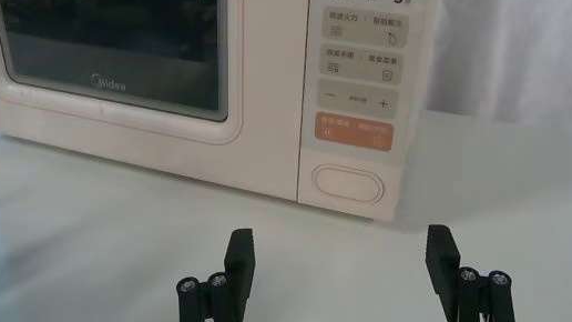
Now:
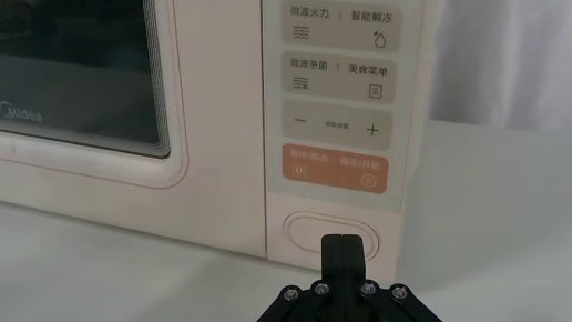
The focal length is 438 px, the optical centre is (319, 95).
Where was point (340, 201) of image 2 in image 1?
[356, 157]
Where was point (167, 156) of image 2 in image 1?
[225, 120]
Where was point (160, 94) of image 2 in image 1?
[224, 72]
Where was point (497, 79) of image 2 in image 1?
[485, 78]
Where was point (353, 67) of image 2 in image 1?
[372, 57]
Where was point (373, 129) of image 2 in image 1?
[384, 103]
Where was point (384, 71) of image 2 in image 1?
[394, 61]
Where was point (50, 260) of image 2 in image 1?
[128, 197]
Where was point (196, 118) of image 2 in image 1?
[252, 91]
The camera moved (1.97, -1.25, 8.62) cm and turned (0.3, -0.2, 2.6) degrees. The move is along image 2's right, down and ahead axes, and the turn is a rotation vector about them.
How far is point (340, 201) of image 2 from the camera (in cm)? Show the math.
Match in image 1: (356, 157)
Lens distortion: small
Without the rotation = (356, 157) rotated by (-0.3, 0.2, -2.6) degrees = (360, 158)
Parallax in y = 158 - 201 = -43 px
Pixels from centre = 158 - 95 = 63 px
Depth = (focal length * move down - pixels from centre * move ahead) / parallax = (438 * (-1.25) - 63 * 8.62) / (-43) = (-547.5 - 543.06) / (-43) = -1090.56 / (-43) = 25.4 cm
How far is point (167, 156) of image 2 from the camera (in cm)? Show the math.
Match in image 1: (225, 120)
Lens distortion: small
Without the rotation = (225, 120) rotated by (-0.3, 0.2, -2.6) degrees = (228, 126)
Parallax in x = 228 - 167 = 61 px
Pixels from centre = 228 - 319 = -91 px
Depth = (focal length * move right - pixels from centre * move ahead) / parallax = (438 * 1.97 - (-91) * 8.62) / 61 = (862.86 - (-784.42)) / 61 = 1647.28 / 61 = 27.0 cm
